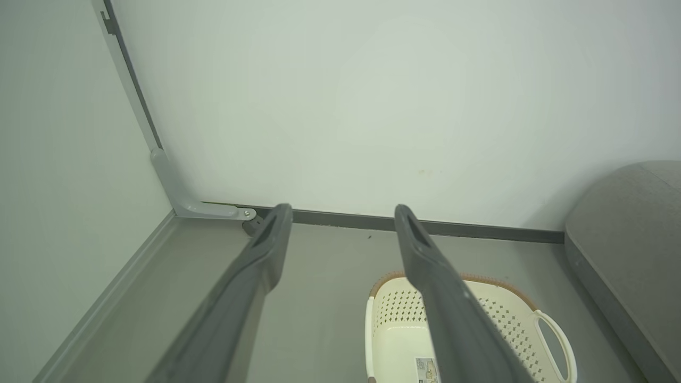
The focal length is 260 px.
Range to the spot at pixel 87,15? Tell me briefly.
The camera is separated from the spot at pixel 87,15 by 40.0cm.
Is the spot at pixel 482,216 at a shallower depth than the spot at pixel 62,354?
no
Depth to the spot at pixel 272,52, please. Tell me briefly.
From the lens, the spot at pixel 272,52 is about 48.7cm away.
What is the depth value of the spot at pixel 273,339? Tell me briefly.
The spot at pixel 273,339 appears at a camera distance of 49.9cm.
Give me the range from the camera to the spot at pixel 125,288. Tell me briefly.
The distance from the camera to the spot at pixel 125,288 is 55.4cm.
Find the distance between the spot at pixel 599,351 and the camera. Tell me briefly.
The depth of the spot at pixel 599,351 is 50.3cm.
